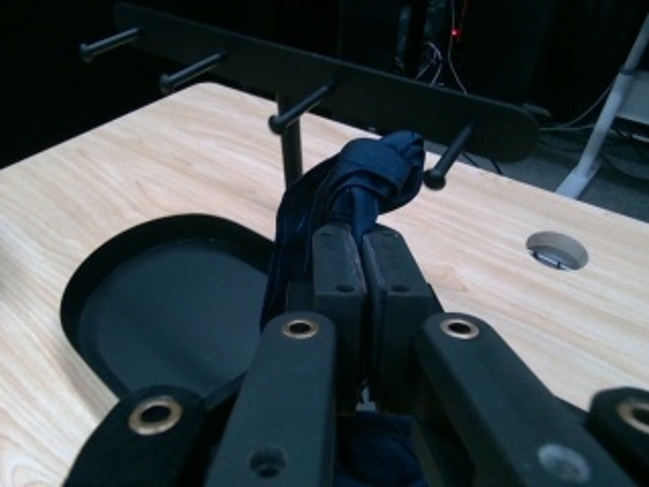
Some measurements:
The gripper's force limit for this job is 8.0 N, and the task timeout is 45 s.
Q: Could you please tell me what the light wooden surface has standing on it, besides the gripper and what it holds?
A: A black rack with pegs and a black base is standing on the wooden surface.
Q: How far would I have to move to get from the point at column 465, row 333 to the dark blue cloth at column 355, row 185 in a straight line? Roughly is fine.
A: 5 centimeters
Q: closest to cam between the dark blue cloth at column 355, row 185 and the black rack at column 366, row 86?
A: the dark blue cloth
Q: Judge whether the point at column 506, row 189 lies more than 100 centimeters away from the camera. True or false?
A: false
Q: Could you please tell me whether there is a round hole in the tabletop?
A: Yes, there is a round hole in the tabletop.
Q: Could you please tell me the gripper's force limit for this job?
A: The gripper's force limit for this job is 8.0 N.
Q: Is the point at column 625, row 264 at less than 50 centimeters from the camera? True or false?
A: true
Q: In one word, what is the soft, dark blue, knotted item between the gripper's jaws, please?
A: Cloth
